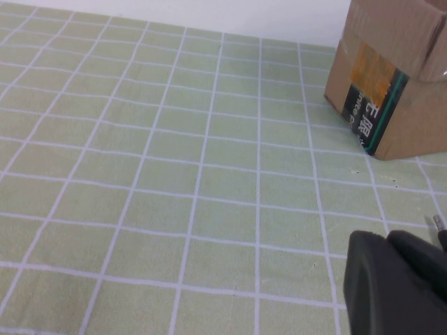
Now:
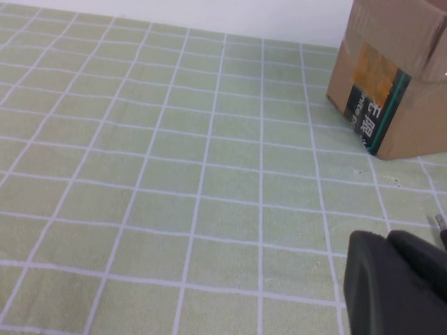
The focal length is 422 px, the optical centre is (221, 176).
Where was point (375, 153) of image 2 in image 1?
[373, 154]
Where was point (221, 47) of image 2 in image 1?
[219, 46]
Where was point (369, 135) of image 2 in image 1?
[366, 135]
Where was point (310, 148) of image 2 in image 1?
[307, 148]
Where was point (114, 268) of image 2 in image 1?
[110, 269]
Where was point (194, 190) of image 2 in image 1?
[191, 190]
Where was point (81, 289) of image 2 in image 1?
[76, 290]
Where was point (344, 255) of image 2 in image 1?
[342, 256]
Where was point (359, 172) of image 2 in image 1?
[356, 172]
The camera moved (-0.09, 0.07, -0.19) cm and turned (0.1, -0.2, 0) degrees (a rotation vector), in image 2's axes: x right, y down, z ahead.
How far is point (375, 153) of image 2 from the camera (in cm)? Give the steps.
Same point in image 1: (373, 154)
Lens distortion: small
Without the rotation = (373, 154) rotated by (-0.1, 0.2, 0) degrees = (375, 155)
Parallax in y = 155 - 153 = 2 px, too small to triangulate
Estimated depth ~ 37.8 cm
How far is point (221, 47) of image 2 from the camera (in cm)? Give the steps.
Same point in image 1: (219, 46)
Lens distortion: small
Without the rotation = (219, 46) rotated by (-0.1, 0.2, 0) degrees = (220, 47)
Parallax in x = 220 - 221 = -1 px, too small to triangulate
Estimated depth ~ 51.7 cm
